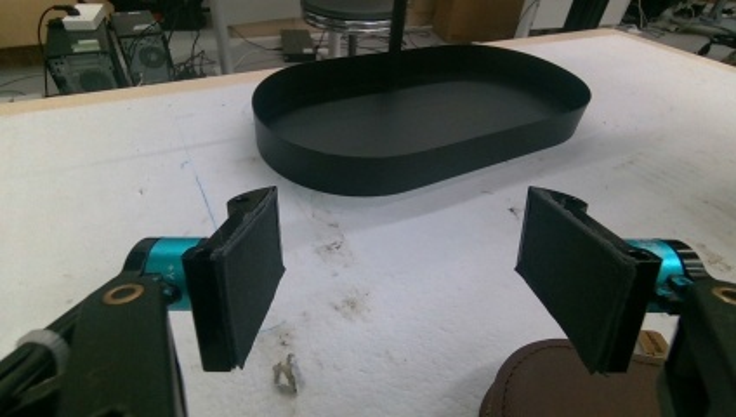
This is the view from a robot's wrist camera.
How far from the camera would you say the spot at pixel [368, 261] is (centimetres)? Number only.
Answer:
20.2
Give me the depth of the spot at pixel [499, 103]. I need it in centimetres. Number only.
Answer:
36.0
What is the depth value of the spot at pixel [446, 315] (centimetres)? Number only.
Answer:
18.0
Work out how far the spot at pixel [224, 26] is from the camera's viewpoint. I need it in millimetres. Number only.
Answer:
1564
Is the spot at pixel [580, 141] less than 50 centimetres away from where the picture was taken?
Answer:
yes
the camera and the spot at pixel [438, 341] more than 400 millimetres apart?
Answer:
no
